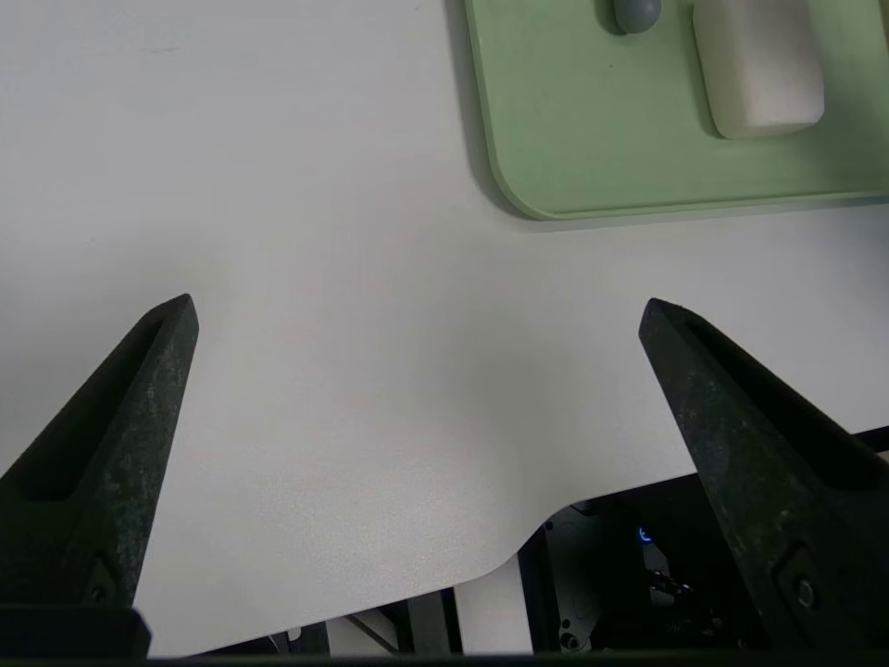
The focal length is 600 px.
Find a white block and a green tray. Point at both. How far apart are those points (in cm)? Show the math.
White block: pixel (757, 40), depth: about 32.2 cm
Green tray: pixel (608, 146), depth: about 32.1 cm
Gap across the image: about 10.1 cm
Depth gap = 32.2 - 32.1 = 0.1 cm
Straight-line distance = sqrt(gap across the image^2 + depth gap^2) = sqrt(10.1^2 + 0.1^2) = 10.1 cm
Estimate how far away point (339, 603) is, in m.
0.264
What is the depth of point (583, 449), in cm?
30.4
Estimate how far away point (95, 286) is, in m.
0.248
